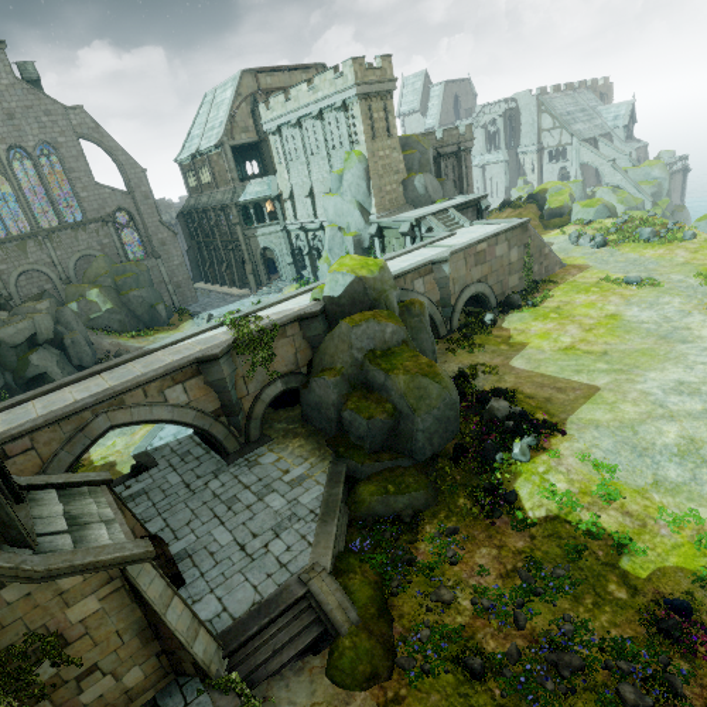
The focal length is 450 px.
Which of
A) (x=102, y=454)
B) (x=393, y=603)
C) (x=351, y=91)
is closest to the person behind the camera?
(x=393, y=603)

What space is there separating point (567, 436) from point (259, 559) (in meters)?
11.9

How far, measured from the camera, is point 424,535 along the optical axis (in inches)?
604

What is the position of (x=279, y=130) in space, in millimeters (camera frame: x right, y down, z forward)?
(-6842, -20237, 42319)

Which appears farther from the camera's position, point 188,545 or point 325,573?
point 188,545

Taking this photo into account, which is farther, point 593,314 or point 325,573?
point 593,314

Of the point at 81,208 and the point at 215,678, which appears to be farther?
the point at 81,208

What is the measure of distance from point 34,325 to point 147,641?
2836 centimetres

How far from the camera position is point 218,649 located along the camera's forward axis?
1129cm

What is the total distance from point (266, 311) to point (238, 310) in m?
1.44

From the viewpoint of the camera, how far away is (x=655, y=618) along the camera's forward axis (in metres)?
11.3

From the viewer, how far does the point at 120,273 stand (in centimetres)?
4375

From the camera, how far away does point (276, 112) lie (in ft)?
136

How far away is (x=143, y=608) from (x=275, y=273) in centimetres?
4616

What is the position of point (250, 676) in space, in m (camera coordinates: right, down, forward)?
(-2.72, 8.55, 11.44)

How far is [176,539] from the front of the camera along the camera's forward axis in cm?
1578

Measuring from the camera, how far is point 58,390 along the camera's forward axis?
1824 cm

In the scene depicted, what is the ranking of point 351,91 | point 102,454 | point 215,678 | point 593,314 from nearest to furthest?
point 215,678 → point 102,454 → point 593,314 → point 351,91

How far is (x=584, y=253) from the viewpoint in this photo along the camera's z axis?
1499 inches

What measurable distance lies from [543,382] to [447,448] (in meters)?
6.21

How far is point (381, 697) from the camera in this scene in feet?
35.3

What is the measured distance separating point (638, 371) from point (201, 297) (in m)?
45.5

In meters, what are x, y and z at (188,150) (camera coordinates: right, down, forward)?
(-19.09, -23.31, 53.09)
